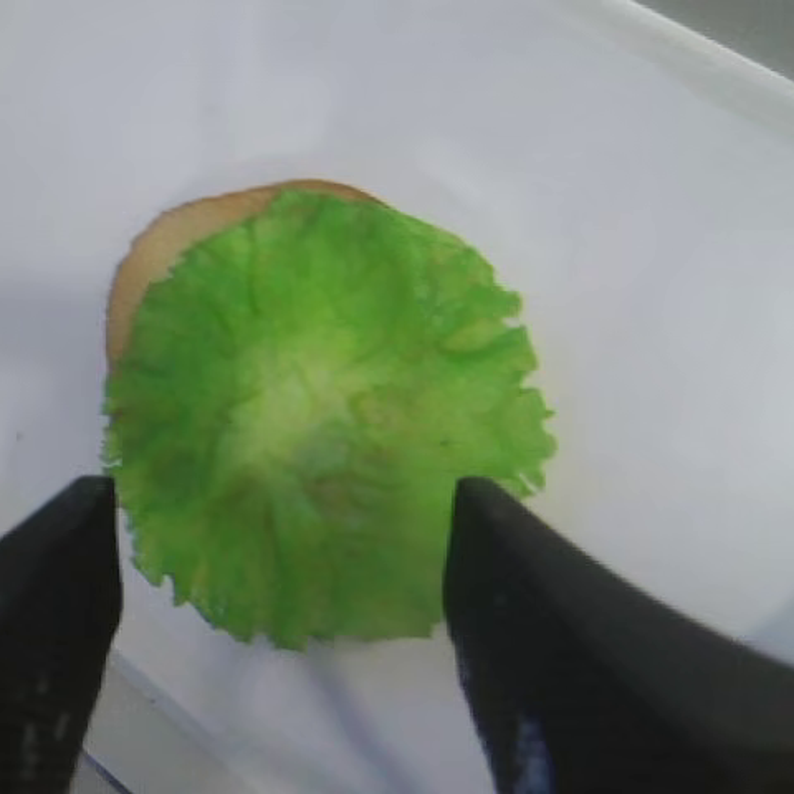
pointing line of jaws within 1.2 inches of the bright green ruffled lettuce leaf
Return a boolean.
=> true
what's the forward distance to the bright green ruffled lettuce leaf from the fingertips along the tool axis
Give it in inches. Reply in plain English.
=> 3.5 inches or so.
